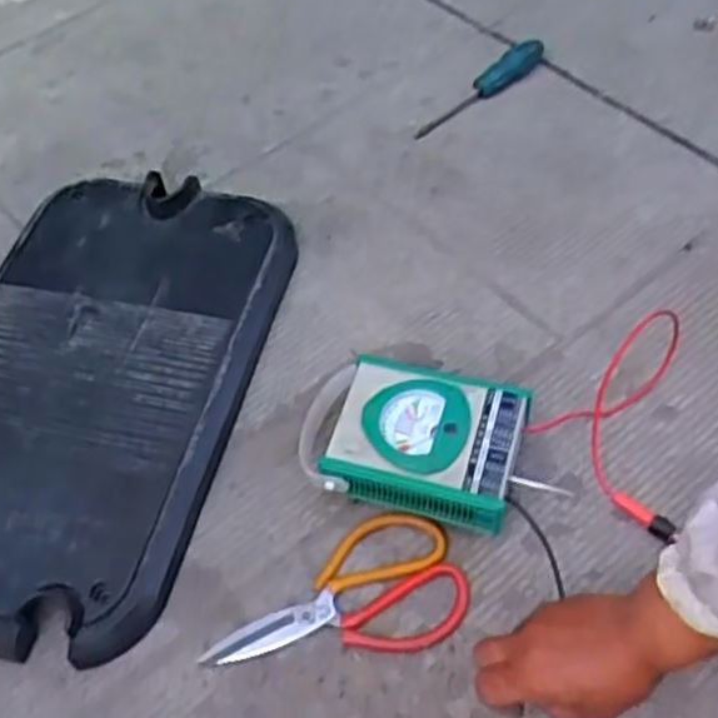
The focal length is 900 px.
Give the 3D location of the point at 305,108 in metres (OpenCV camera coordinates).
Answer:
(-0.060, -0.281, 1.021)

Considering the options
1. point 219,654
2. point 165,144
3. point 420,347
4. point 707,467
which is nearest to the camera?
point 219,654

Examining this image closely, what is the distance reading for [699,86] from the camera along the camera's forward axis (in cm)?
106.1

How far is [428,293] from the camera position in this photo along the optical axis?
33.72 inches

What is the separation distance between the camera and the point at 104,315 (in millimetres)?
807

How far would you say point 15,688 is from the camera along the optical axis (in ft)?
2.13

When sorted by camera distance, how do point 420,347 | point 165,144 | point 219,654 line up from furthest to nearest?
point 165,144 > point 420,347 > point 219,654

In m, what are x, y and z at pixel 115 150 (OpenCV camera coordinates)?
(-0.281, -0.240, 1.045)

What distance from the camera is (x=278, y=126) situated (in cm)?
101.8

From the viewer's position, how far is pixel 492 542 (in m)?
0.70

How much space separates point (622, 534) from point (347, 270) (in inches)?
14.01

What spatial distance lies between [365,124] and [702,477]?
52.7 centimetres

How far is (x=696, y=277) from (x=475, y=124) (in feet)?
1.01

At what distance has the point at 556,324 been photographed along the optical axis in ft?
2.73

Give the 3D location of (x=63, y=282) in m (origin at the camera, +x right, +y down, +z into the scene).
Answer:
(-0.276, -0.072, 0.839)

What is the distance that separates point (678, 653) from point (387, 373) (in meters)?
0.31

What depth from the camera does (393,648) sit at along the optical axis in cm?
66.1

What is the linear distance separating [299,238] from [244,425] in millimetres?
222

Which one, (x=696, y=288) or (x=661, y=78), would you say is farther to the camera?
(x=661, y=78)

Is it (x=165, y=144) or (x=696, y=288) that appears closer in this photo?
(x=696, y=288)

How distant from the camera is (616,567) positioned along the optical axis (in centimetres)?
68.8

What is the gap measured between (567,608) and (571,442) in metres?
0.19

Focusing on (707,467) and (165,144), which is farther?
(165,144)
